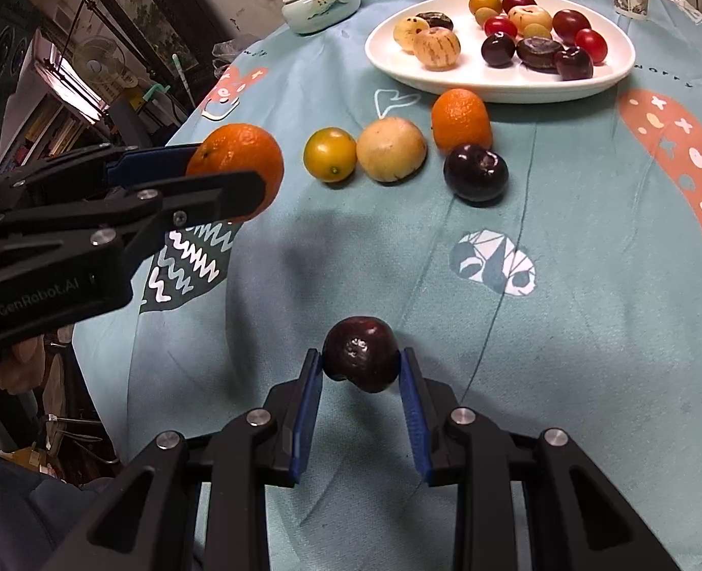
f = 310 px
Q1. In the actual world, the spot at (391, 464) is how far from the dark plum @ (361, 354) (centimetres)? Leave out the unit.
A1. 6.0

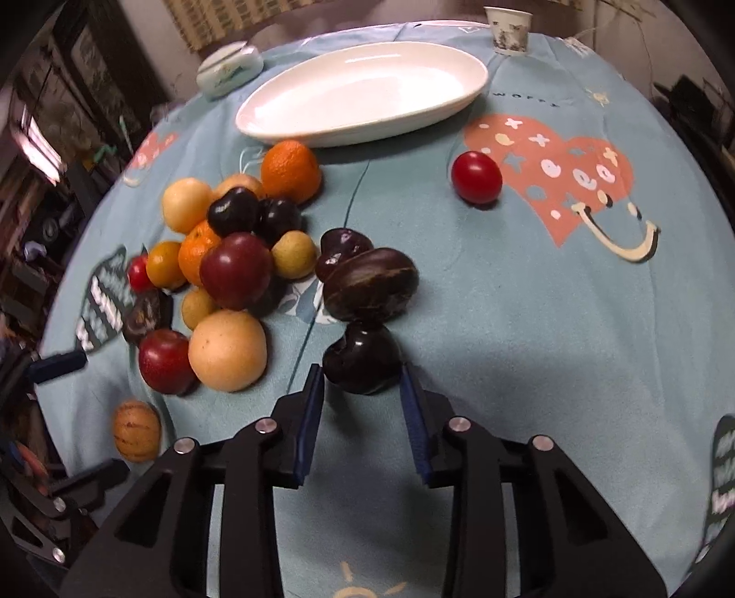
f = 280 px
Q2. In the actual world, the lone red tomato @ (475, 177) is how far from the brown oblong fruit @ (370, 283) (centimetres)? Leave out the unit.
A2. 9.1

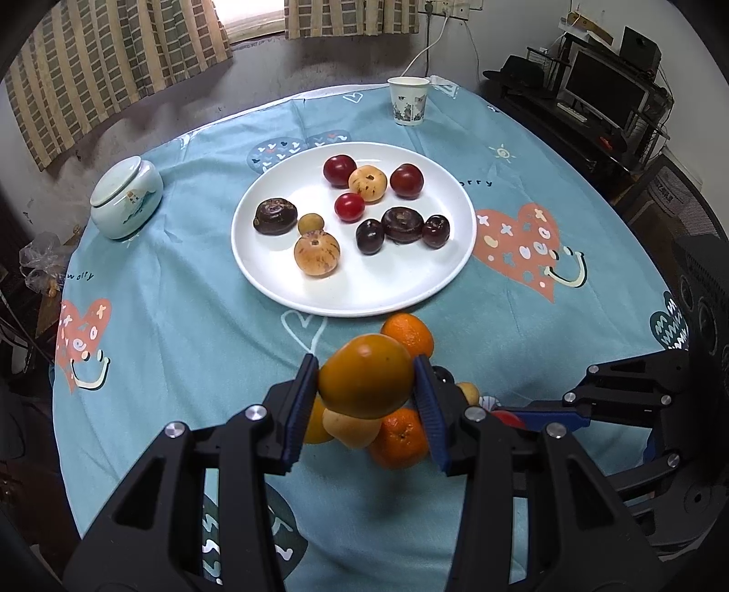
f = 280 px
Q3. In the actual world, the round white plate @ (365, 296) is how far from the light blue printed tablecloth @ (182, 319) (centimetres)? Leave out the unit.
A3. 18.8

